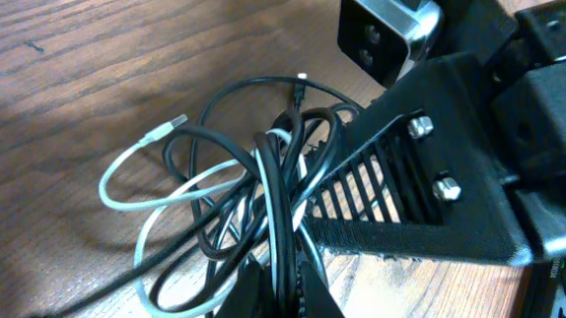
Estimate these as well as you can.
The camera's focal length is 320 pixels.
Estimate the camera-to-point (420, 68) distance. 98 mm
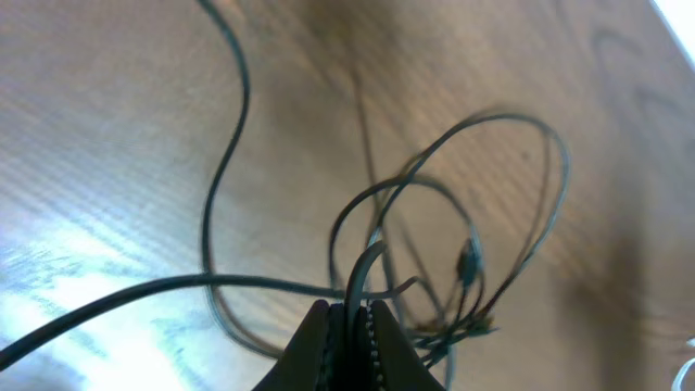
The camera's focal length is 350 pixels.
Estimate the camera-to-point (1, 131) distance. 205 mm
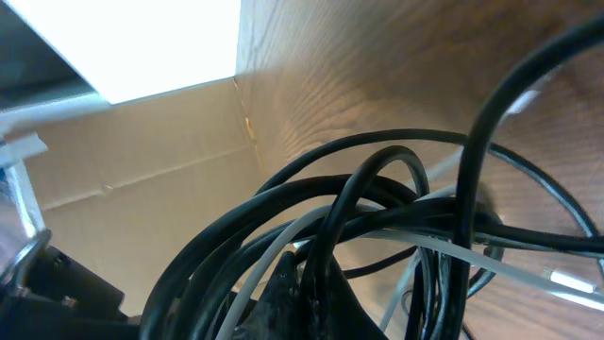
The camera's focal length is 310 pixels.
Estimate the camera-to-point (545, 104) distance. 144 mm
